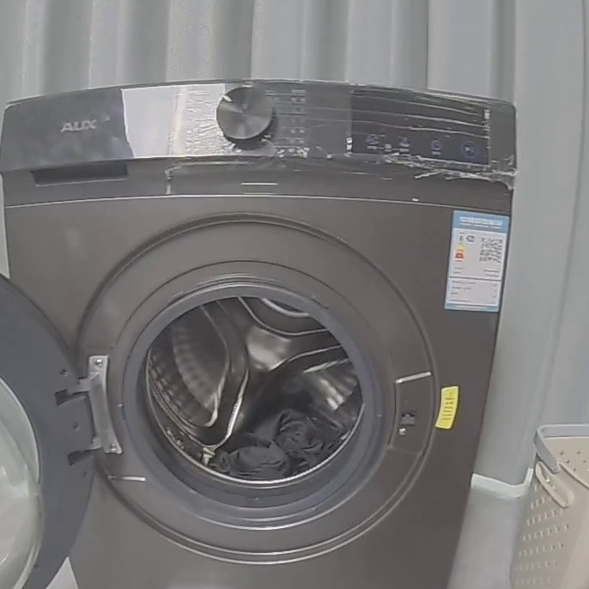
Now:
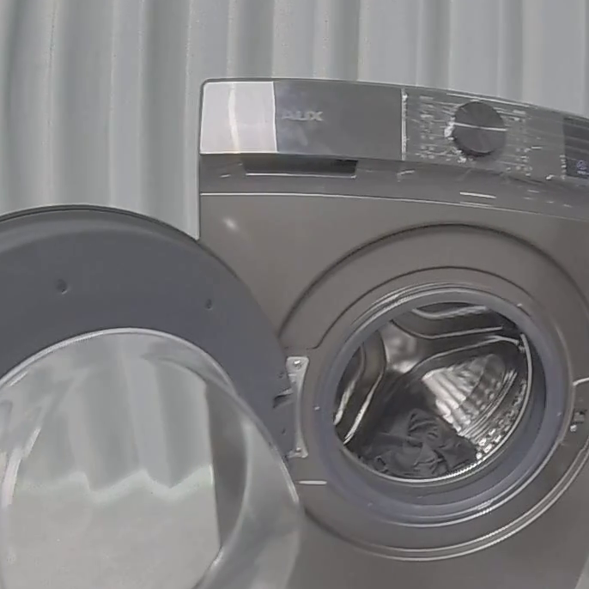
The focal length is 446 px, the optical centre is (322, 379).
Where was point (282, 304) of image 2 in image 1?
[78, 305]
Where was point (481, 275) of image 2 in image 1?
[271, 268]
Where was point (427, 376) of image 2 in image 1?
[307, 374]
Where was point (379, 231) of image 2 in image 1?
[157, 230]
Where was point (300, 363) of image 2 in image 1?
[102, 362]
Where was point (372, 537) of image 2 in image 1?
[199, 535]
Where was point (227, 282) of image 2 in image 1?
out of view
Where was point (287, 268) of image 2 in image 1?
[79, 271]
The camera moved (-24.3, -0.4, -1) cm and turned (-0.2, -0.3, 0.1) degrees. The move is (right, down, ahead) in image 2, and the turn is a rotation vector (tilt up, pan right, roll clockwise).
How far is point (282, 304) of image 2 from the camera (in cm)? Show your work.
Same point in image 1: (78, 305)
Lens distortion: too large to triangulate
Estimated depth ≈ 49.9 cm
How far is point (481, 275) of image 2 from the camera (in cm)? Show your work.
Same point in image 1: (271, 268)
Lens distortion: too large to triangulate
Estimated depth ≈ 50.1 cm
